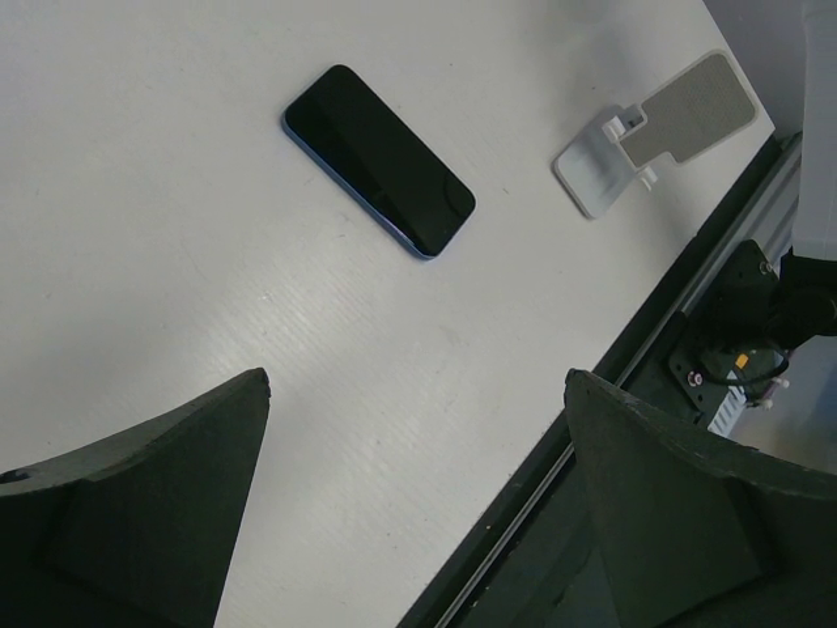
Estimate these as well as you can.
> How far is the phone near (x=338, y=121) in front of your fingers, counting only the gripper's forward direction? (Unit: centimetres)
25.6 centimetres
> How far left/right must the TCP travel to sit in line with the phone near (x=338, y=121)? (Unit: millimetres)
58 millimetres to the left
